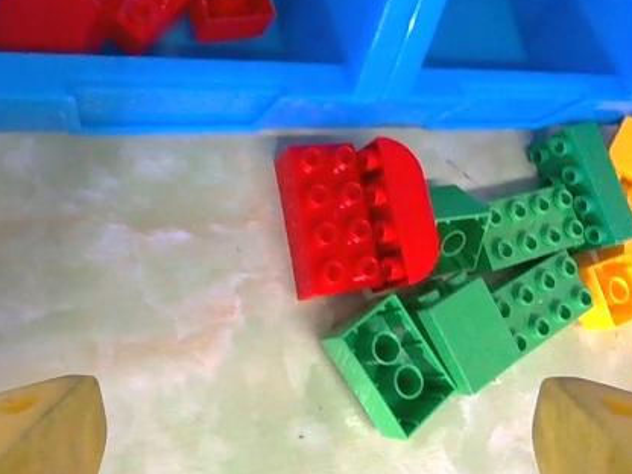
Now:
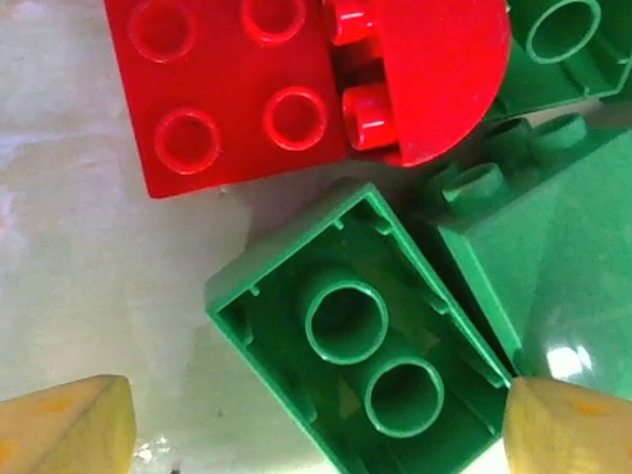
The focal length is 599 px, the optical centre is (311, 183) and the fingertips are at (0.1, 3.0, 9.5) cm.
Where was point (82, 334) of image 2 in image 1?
[264, 364]
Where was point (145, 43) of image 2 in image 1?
[321, 237]
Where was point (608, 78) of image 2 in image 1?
[470, 263]
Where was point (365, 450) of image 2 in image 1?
[393, 405]
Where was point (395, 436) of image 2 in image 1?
[406, 398]
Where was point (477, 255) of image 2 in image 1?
[434, 317]
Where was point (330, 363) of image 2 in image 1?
[381, 365]
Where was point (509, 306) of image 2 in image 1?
[448, 339]
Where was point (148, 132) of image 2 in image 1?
[319, 269]
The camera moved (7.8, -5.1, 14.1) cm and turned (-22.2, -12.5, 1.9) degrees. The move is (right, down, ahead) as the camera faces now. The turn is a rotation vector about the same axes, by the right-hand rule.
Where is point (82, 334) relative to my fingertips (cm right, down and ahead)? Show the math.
Same point in image 1: (264, 364)
Lens distortion: small
Without the rotation = (264, 364) rotated by (22.2, 12.5, -1.9) degrees = (398, 125)
Shift in x = 398 − 82 = 316 px
Pixels from centre = 398 − 311 = 87 px
Depth = (focal length × move right − pixels from centre × move ahead) ÷ shift = (599 × 7.8 − 87 × 14.1) ÷ 316 = (4672.2 − 1226.7) ÷ 316 = 3445.5 ÷ 316 = 10.9 cm
Right of the camera = (x − centre x) × depth ÷ focal length = (82 − 311) × 10.9 ÷ 599 = -4.2 cm
Down from the camera = (y − centre y) × depth ÷ focal length = (334 − 183) × 10.9 ÷ 599 = 2.7 cm
Offset = (right, down, depth) − fingertips = (-4.2, 2.7, 10.9) − (0.1, 3.0, 9.5) = (-4.3, -0.3, 1.4) cm
Between the fingers? maybe
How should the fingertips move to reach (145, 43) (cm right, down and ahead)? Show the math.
Same point in image 1: (321, 237)
Lens distortion: small
Without the rotation = (321, 237) rotated by (22.2, 12.5, -1.9) degrees = (457, -6)
Shift in x = 457 − 145 = 312 px
Pixels from centre = 457 − 311 = 146 px
Depth = (focal length × move right − pixels from centre × move ahead) ÷ shift = (599 × 7.8 − 146 × 14.1) ÷ 312 = (4672.2 − 2058.6) ÷ 312 = 2613.6 ÷ 312 = 8.4 cm
Right of the camera = (x − centre x) × depth ÷ focal length = (145 − 311) × 8.4 ÷ 599 = -2.3 cm
Down from the camera = (y − centre y) × depth ÷ focal length = (43 − 183) × 8.4 ÷ 599 = -2.0 cm
Offset = (right, down, depth) − fingertips = (-2.3, -2.0, 8.4) − (0.1, 3.0, 9.5) = (-2.4, -5.0, -1.1) cm
Between the fingers? no
